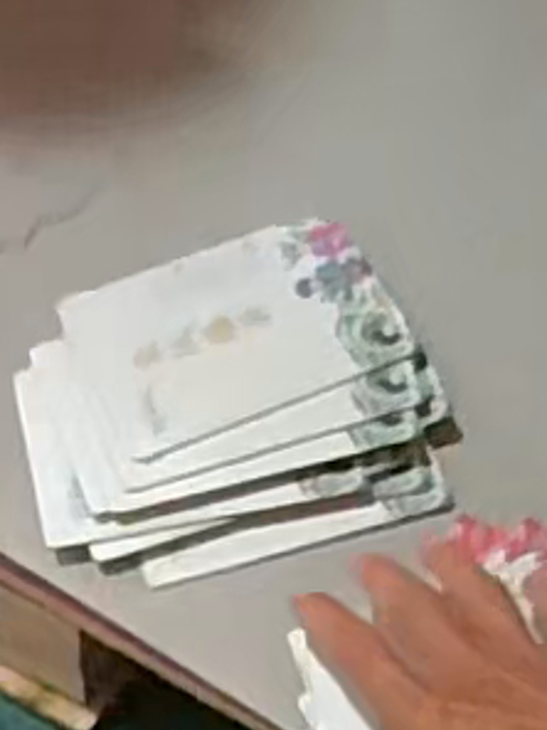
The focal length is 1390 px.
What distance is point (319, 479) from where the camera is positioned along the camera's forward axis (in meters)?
0.583

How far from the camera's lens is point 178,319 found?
0.614 meters

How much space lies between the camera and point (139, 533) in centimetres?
56.7

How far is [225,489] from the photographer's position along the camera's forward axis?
57.7 centimetres

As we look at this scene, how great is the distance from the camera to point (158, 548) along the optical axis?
0.570 m

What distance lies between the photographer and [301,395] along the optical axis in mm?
593

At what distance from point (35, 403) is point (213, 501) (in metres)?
0.088

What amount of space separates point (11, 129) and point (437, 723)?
429 mm

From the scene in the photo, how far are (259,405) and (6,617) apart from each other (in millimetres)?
178

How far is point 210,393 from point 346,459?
0.064 m

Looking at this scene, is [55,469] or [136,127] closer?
[55,469]

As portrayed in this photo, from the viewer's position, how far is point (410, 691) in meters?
0.442

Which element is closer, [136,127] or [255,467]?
[255,467]

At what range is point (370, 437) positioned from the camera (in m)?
0.589

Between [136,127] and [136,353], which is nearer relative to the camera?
[136,353]

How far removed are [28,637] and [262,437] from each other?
0.172m

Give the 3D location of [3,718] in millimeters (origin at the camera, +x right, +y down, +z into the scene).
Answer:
(-135, 177, 677)

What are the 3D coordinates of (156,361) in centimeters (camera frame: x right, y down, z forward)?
(-5.0, -0.1, 59.9)

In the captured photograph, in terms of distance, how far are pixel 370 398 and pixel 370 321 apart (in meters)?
0.039

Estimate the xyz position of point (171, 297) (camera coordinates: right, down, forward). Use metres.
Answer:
(-0.045, -0.029, 0.620)

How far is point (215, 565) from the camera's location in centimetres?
57.4
